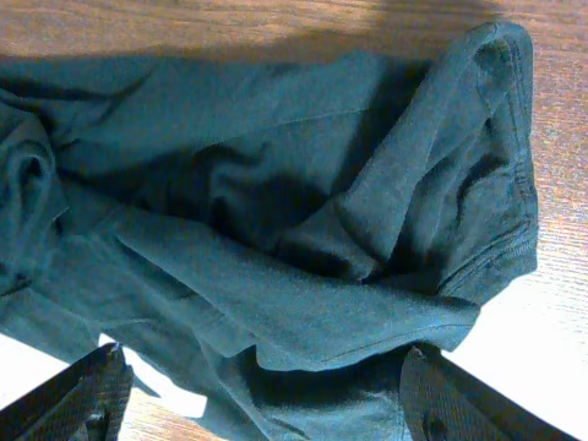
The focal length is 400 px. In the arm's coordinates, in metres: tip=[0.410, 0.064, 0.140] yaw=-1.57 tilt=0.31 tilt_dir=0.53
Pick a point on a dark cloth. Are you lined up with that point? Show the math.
Dark cloth: pixel (263, 218)
Going straight down, the gripper lands at: (298, 261)
Offset right in the image ≈ -0.020 m
Offset up in the image ≈ 0.016 m
Image right, in the arm's axes = (cos(yaw), sin(yaw)) = (cos(-1.57), sin(-1.57)) = (0.001, -1.000)
Image up, in the arm's axes = (-sin(yaw), cos(yaw)) = (1.000, 0.001)
Move = offset right · image right + offset up · image up = -0.020 · (0.001, -1.000) + 0.016 · (1.000, 0.001) = (0.016, 0.020) m
New position = tip + move = (0.410, 0.064) + (0.016, 0.020) = (0.426, 0.084) m
Length of the move = √(0.016² + 0.020²) = 0.026 m
Lined up (within 0.02 m)? 0.026 ≥ 0.02, so no
